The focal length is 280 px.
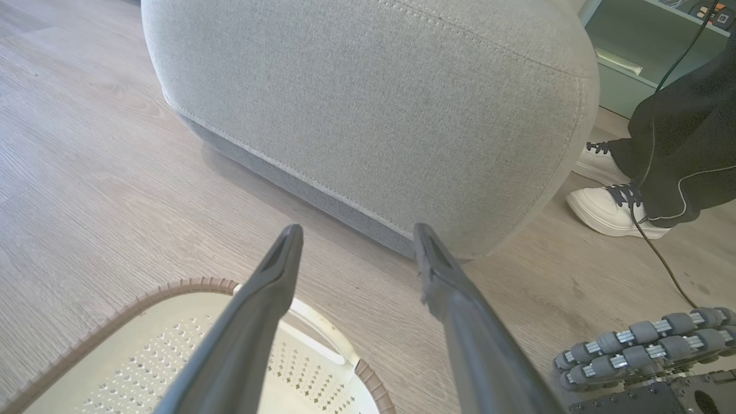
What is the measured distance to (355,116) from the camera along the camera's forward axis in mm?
284

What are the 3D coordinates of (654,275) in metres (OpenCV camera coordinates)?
(0.632, 0.169, 0.588)

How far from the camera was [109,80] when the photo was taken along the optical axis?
629 mm

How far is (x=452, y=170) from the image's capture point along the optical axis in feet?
0.888

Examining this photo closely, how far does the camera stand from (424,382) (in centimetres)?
35.0

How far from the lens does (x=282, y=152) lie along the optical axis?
1.210 ft

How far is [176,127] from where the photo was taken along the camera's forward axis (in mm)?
570

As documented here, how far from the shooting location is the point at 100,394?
20.2cm

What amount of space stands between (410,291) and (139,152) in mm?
536

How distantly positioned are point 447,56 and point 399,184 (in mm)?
132

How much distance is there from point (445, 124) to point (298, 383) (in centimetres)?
29.5

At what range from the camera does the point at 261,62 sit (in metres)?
0.300

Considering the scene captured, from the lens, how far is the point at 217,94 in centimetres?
35.9

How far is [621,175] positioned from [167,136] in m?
1.109

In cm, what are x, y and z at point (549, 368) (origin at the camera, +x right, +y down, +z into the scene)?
(26.0, 24.2, 38.9)

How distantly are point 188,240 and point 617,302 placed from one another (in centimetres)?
75.1

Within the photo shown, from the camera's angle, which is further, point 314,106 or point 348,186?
point 348,186

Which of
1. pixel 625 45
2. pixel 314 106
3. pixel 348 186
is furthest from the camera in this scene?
pixel 625 45

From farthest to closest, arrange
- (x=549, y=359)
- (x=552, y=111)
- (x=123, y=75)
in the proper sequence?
(x=123, y=75), (x=549, y=359), (x=552, y=111)

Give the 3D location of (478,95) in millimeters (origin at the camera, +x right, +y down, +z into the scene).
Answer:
(93, -85, 232)

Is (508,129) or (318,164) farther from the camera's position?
(318,164)

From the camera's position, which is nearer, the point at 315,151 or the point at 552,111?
the point at 552,111

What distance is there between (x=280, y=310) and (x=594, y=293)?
640mm
